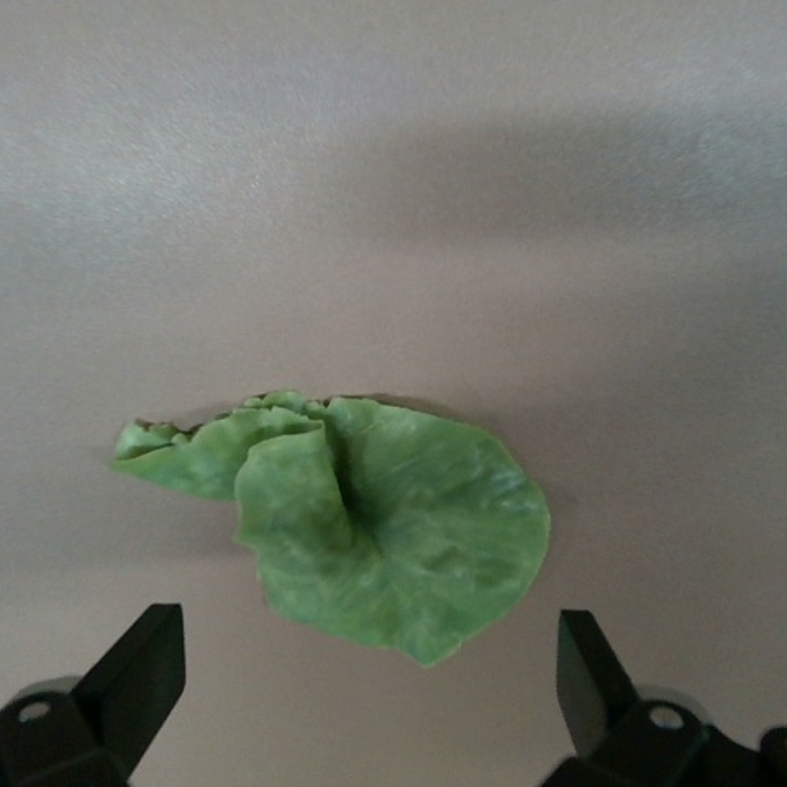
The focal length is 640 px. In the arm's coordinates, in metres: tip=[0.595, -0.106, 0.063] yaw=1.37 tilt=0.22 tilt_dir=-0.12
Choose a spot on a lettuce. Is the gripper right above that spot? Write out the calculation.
Lettuce: at (374, 525)
Where the gripper would land: (378, 524)
Gap right in the image ≈ -0.001 m
Gap up in the image ≈ 0.000 m
Image right, in the arm's axes = (cos(yaw), sin(yaw)) = (cos(1.37), sin(1.37)) = (0.199, 0.980)
Image up, in the arm's axes = (-sin(yaw), cos(yaw)) = (-0.980, 0.199)
Move = gap right × image right + gap up × image up = -0.001 × (0.199, 0.980) + 0.000 × (-0.980, 0.199) = (0.000, -0.001) m
Target = tip + move = (0.595, -0.106) + (0.000, -0.001) = (0.595, -0.107) m
Distance to move = √(0.000² + (-0.001)²) = 0.001 m
Lined up (within 0.02 m)? 0.001 < 0.02, so yes
